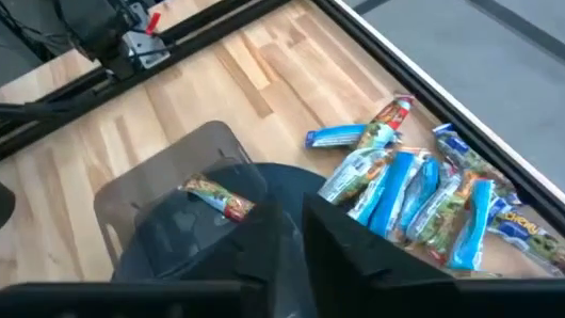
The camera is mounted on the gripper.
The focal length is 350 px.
Prompt: Please tell me the depth of the surface at 108,80 as seen from the camera.
(A) 582.6 centimetres
(B) 274.4 centimetres
(C) 60.8 centimetres
(D) 129.2 centimetres
Response: C

Prompt: Give me the range from the camera to the surface at 493,102.
(A) 143.0 centimetres
(B) 417.3 centimetres
(C) 244.3 centimetres
(D) 83.7 centimetres
Response: A

Prompt: What depth does the camera see the surface at 335,283 at?
(A) 19.3 centimetres
(B) 30.6 centimetres
(C) 12.1 centimetres
(D) 7.6 centimetres
Response: D

